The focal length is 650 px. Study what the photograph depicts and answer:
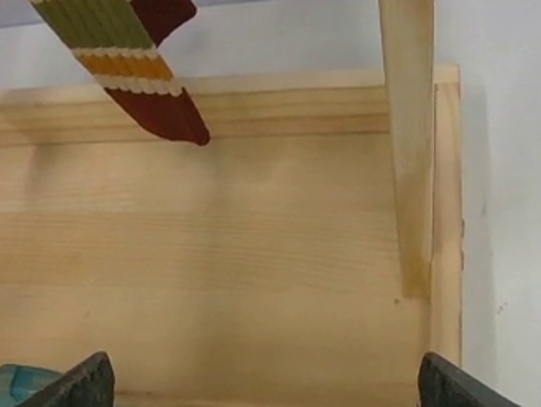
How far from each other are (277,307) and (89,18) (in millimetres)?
192

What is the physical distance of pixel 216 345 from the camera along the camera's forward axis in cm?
38.9

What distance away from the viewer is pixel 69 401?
0.114 metres

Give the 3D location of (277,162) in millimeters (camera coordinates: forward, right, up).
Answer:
(456, 5, 28)

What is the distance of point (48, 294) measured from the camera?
1.430ft

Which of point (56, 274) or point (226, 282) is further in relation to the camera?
point (56, 274)

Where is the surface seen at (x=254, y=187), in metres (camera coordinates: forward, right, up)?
(0.449, -0.011, 0.010)

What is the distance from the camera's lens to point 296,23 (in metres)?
0.537

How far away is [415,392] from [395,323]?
0.043 m

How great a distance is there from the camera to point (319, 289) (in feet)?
1.297

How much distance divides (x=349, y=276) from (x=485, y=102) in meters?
0.162

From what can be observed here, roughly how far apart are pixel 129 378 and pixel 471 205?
24.1 cm

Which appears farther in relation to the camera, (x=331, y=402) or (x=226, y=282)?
(x=226, y=282)

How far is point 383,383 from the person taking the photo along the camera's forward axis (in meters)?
0.354

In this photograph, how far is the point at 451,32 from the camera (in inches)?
19.60

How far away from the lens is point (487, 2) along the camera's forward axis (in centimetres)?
50.7

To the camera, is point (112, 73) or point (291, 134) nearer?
point (112, 73)

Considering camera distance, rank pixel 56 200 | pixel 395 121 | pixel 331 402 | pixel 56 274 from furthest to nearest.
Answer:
1. pixel 56 200
2. pixel 56 274
3. pixel 331 402
4. pixel 395 121

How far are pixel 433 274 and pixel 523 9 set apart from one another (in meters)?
0.262

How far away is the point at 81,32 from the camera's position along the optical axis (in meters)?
0.339

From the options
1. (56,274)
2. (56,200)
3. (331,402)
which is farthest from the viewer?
(56,200)

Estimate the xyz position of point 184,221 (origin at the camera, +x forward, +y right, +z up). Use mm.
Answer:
(445, -59, -13)
